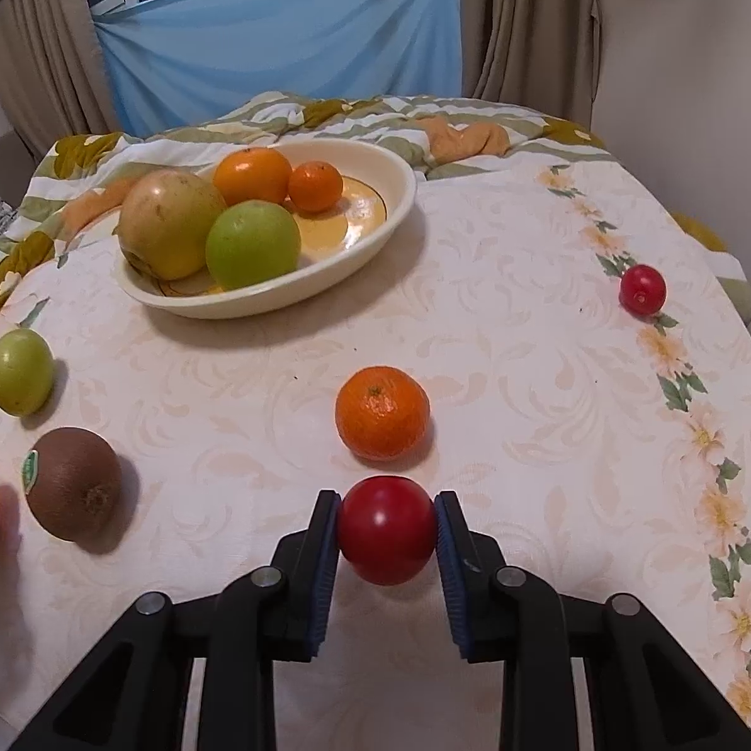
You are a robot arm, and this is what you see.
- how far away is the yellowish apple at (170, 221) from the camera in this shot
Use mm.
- 166mm
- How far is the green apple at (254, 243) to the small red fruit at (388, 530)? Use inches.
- 5.8in
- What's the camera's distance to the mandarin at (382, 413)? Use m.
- 0.137m
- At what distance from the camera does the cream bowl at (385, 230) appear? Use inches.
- 7.1in
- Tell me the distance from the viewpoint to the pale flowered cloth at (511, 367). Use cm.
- 17.7cm
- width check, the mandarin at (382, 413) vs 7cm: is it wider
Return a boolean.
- false
